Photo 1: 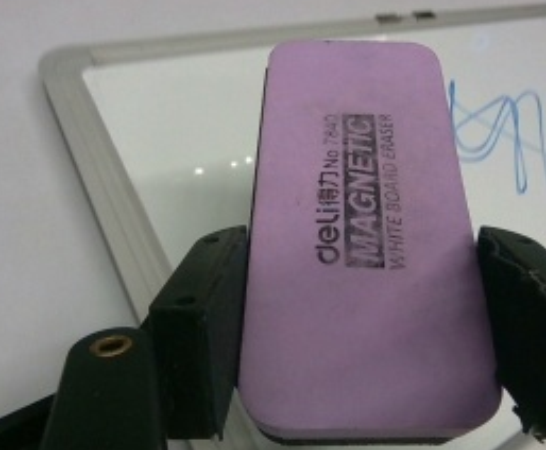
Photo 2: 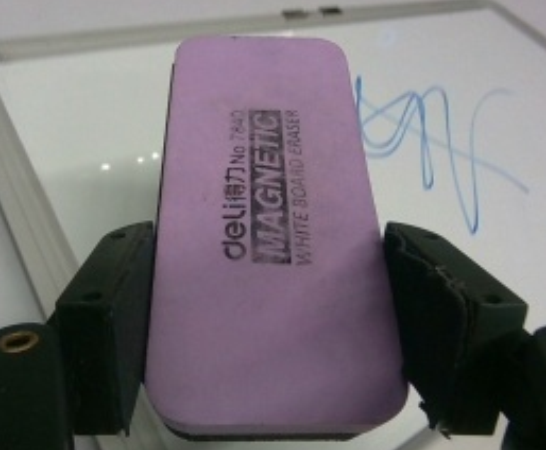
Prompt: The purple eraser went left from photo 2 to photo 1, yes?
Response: no

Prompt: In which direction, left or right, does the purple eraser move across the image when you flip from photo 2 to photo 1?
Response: right

